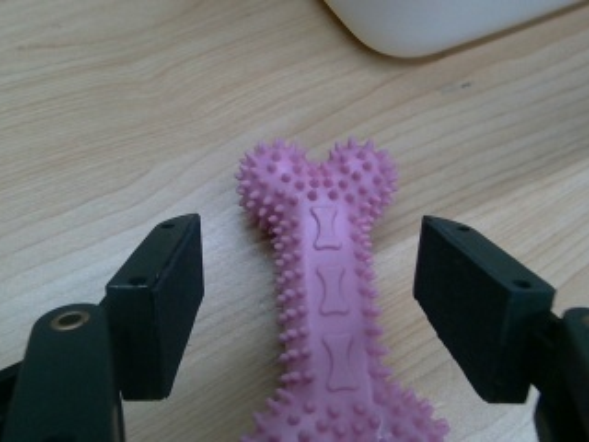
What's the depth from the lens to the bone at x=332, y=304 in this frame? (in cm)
The depth is 9.9 centimetres.
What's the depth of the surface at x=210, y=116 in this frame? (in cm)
The depth is 17.9 centimetres.
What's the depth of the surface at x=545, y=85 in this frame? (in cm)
The depth is 20.5 centimetres.
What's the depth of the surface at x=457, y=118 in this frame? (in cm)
The depth is 19.1 centimetres.
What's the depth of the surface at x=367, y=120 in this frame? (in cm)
The depth is 18.6 centimetres.
